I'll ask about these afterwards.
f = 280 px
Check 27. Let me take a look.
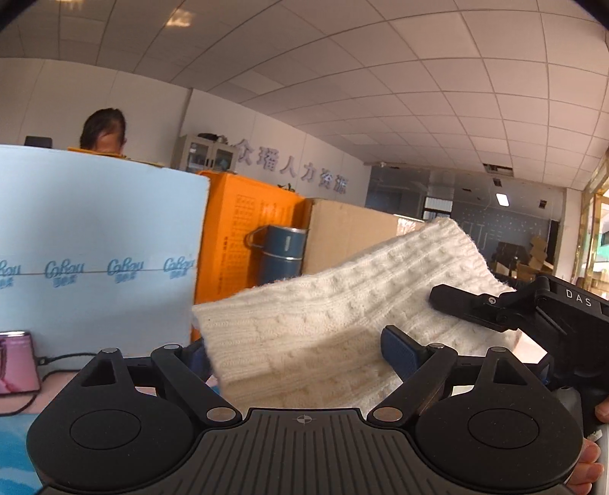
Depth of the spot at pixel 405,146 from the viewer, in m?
4.29
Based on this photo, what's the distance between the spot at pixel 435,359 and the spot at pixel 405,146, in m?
4.92
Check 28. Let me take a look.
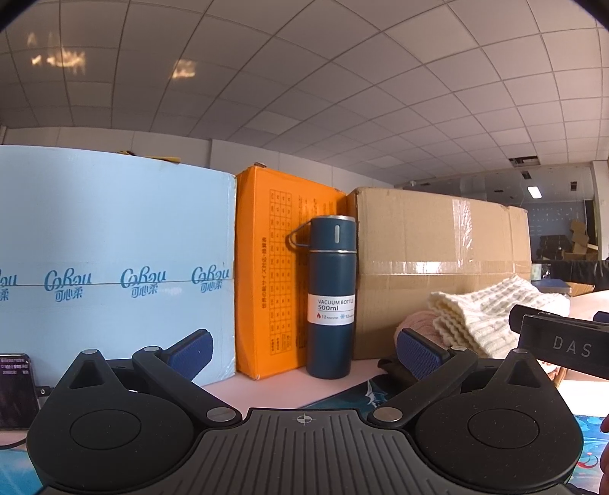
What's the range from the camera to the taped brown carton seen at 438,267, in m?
0.43
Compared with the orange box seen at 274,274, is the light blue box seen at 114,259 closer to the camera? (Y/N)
Y.
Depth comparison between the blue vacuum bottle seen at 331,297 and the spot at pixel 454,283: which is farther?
spot at pixel 454,283
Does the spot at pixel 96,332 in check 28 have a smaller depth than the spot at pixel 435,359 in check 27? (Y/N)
N.
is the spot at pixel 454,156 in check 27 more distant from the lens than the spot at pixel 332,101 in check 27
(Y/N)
Y.
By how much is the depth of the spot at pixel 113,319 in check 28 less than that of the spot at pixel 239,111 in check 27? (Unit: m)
3.52
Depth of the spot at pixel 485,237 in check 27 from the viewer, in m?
5.60
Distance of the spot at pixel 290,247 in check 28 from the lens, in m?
0.38
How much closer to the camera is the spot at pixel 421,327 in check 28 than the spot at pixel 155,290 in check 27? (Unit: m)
0.06
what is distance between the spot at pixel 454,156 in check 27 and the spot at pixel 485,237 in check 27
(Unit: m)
2.63
